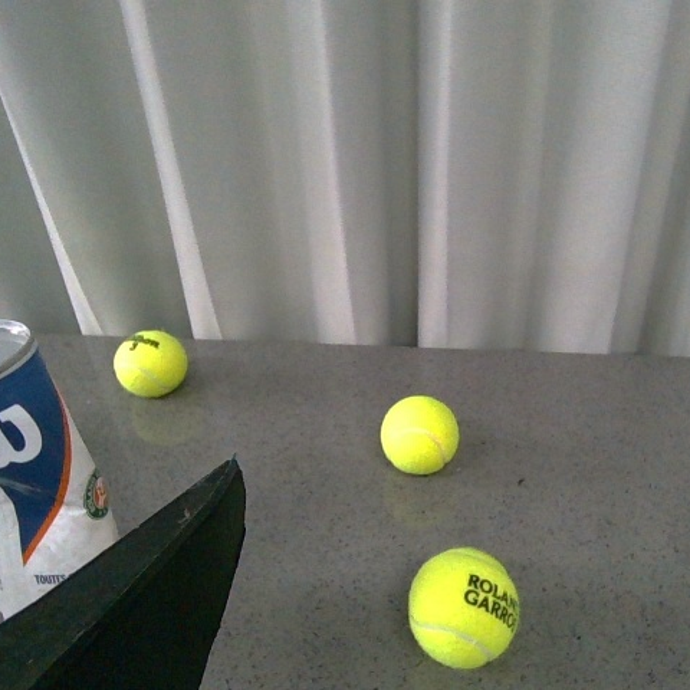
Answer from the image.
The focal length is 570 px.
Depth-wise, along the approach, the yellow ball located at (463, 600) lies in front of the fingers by 13.6 cm.
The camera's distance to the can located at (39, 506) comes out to 28.2 cm.
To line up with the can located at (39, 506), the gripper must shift left.
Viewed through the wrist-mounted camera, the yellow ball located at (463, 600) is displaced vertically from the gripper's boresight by 21.7 cm down.
